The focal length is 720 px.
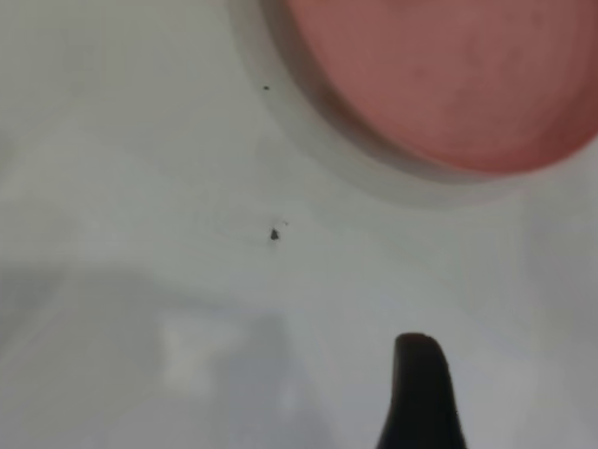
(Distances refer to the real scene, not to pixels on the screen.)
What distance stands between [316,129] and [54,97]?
0.112 meters

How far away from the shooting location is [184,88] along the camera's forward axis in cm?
30.8

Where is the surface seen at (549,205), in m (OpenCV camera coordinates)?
(0.129, -0.010, 0.371)

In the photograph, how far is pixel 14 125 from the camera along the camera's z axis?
0.283 meters

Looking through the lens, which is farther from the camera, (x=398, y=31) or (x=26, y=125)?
(x=398, y=31)

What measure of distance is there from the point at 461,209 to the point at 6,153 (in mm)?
205

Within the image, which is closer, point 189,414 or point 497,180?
point 189,414

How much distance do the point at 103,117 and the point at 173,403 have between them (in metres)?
0.119

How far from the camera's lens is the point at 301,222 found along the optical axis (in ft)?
1.050

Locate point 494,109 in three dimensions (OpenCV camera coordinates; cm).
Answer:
(9.8, -5.8, 36.3)

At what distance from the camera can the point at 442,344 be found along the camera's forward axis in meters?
0.340

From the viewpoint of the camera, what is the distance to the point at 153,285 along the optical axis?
294 millimetres

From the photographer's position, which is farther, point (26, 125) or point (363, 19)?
point (363, 19)

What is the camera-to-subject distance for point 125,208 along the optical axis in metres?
0.294

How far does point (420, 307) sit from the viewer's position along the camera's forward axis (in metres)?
0.338

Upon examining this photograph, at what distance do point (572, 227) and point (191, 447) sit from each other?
221mm

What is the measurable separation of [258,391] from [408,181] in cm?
12.0

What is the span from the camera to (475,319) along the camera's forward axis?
34.8 cm

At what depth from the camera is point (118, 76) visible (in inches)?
11.77

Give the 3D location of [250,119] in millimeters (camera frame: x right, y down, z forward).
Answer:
(-21, -46, 317)

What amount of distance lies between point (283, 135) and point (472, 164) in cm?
9.4
